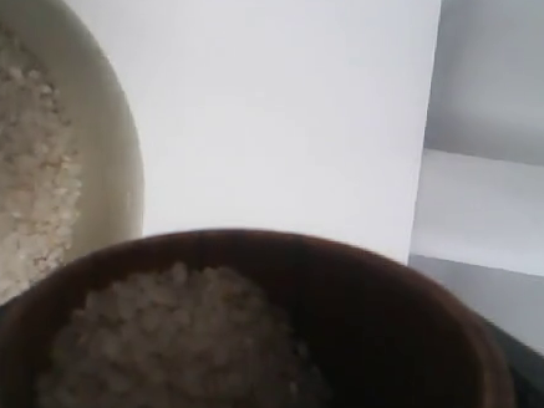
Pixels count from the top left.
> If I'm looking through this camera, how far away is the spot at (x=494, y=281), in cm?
48.5 centimeters.
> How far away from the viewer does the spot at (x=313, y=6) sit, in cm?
About 34.0 centimeters from the camera.
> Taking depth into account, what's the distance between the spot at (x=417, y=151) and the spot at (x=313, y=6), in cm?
Just about 16.9 centimeters.
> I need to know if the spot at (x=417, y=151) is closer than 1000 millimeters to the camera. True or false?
true
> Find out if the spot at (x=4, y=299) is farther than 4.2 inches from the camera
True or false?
true
